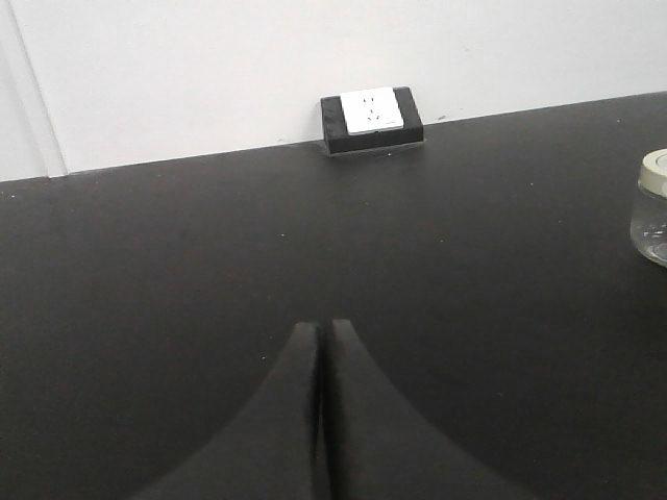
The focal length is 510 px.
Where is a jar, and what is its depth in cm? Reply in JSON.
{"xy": [649, 213], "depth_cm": 40.9}
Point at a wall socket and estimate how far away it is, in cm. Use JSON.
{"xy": [371, 109], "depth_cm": 80.8}
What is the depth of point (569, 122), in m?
0.804
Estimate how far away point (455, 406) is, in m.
0.311
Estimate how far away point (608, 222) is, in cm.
49.7
